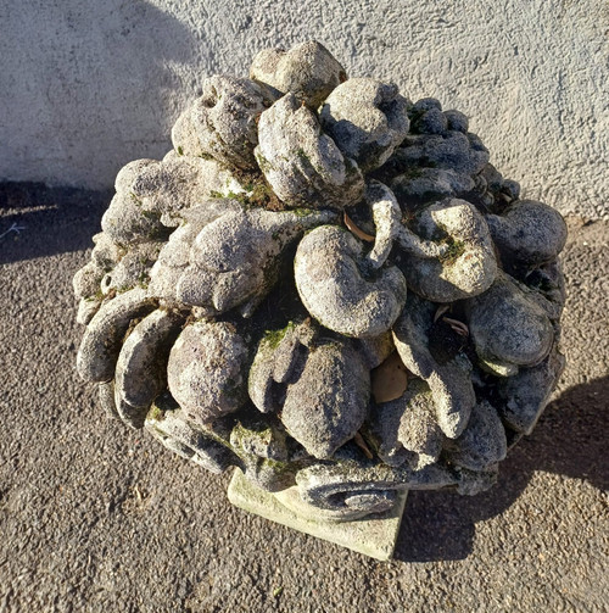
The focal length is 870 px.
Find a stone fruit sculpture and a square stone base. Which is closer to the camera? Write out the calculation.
Stone fruit sculpture: pixel (323, 290), depth ≈ 68.3 cm
Square stone base: pixel (324, 529), depth ≈ 98.3 cm
Depths: 68.3 < 98.3
Closer: stone fruit sculpture
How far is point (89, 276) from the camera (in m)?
0.885
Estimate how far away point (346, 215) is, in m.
0.739
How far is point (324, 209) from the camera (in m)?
0.733
